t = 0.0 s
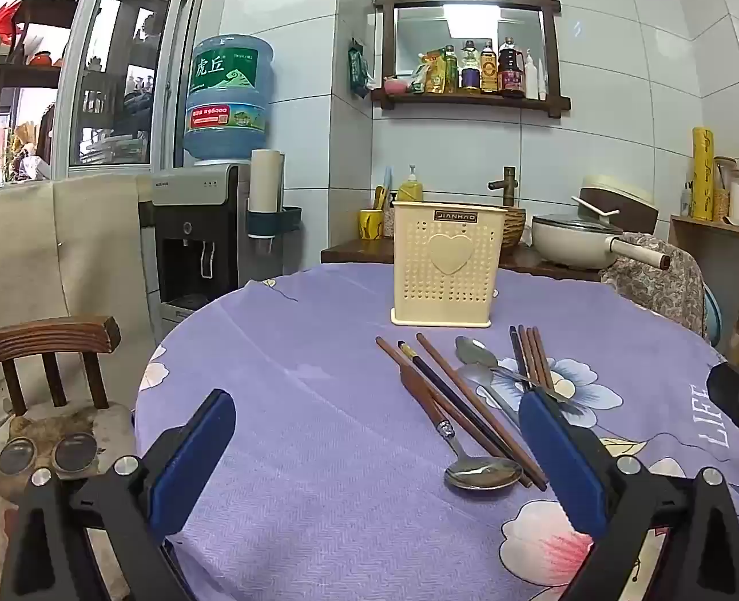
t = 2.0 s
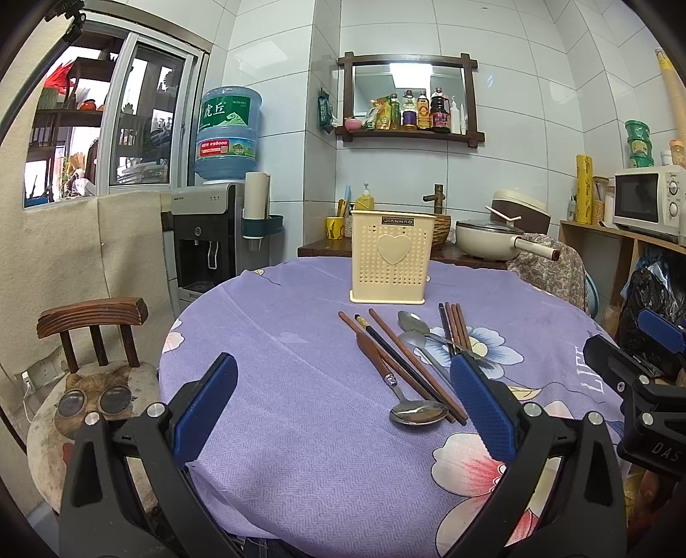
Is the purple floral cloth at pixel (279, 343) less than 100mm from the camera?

no

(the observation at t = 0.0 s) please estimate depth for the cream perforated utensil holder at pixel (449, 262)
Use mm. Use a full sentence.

Along the camera's viewing axis, the cream perforated utensil holder at pixel (449, 262) is 423mm out.

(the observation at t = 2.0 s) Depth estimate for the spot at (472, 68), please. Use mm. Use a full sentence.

The camera sees the spot at (472, 68) at a depth of 974mm.

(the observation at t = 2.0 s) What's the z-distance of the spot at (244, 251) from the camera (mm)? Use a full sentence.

The camera depth at the spot at (244, 251) is 931mm.

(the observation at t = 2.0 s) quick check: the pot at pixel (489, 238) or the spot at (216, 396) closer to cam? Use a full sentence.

Between the spot at (216, 396) and the pot at pixel (489, 238), the nearer to the camera turns out to be the spot at (216, 396).

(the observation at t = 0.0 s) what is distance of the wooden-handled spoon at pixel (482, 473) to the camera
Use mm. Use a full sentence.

Looking through the camera, the wooden-handled spoon at pixel (482, 473) is about 182mm away.

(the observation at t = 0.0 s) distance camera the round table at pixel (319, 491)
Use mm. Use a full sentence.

The camera's distance to the round table at pixel (319, 491) comes out to 185mm.

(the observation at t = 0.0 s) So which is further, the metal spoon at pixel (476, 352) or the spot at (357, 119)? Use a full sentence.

Of the two, the metal spoon at pixel (476, 352) and the spot at (357, 119), the farther is the spot at (357, 119).

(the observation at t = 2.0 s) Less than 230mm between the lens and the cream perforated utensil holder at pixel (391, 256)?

no

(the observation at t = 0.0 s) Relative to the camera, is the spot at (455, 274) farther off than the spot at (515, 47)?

no

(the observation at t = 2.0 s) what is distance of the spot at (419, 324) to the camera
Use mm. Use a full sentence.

Looking through the camera, the spot at (419, 324) is about 350mm away.

